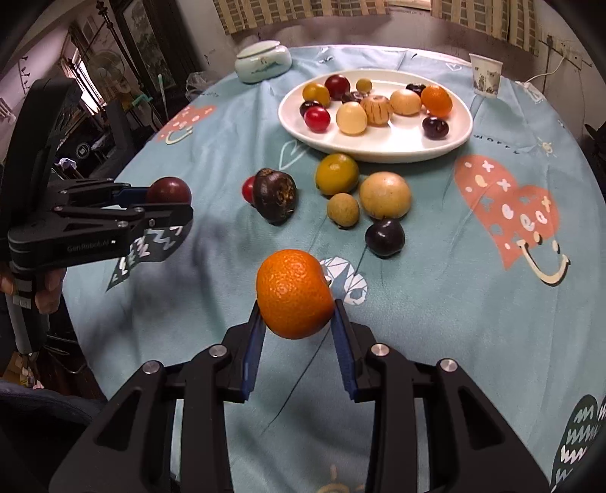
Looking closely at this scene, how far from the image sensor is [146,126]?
2126 millimetres

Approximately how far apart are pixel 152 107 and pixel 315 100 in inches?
73.51

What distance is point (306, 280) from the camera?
0.099 meters

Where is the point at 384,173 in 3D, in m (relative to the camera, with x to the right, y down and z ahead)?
(0.070, -0.062, 0.179)

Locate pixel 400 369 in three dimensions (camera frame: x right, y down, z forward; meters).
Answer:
(0.032, 0.039, 0.062)

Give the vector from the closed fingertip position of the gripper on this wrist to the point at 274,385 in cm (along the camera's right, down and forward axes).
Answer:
(-1.9, 6.2, 1.6)

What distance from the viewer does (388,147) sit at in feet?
0.744

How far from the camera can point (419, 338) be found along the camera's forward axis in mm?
140

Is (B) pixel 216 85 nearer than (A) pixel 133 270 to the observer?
No

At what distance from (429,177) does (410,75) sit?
225mm

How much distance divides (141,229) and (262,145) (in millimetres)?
201

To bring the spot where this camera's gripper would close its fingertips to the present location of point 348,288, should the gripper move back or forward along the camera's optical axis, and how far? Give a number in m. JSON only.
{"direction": "forward", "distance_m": 0.042}

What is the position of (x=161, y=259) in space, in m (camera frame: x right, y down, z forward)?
(-0.152, 0.014, 0.223)

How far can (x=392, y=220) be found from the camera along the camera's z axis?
17.0 cm

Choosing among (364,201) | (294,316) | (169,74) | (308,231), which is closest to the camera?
(294,316)

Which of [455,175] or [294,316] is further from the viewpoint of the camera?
[455,175]

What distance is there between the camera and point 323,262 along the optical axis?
0.617ft

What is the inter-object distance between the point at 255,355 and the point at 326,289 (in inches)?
1.69

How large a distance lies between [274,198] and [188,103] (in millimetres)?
1612

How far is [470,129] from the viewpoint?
180 mm

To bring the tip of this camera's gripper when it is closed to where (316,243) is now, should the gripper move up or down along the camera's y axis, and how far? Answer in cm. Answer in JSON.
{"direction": "up", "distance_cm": 4.0}

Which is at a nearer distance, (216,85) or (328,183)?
(328,183)

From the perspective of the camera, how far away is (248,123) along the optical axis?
32.7 centimetres

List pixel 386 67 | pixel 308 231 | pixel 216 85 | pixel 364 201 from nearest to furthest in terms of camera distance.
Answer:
pixel 364 201
pixel 308 231
pixel 386 67
pixel 216 85

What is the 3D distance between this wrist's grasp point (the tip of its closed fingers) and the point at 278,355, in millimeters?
52

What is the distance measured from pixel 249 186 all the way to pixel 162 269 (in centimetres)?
12.8

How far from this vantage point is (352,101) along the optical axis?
0.851 feet
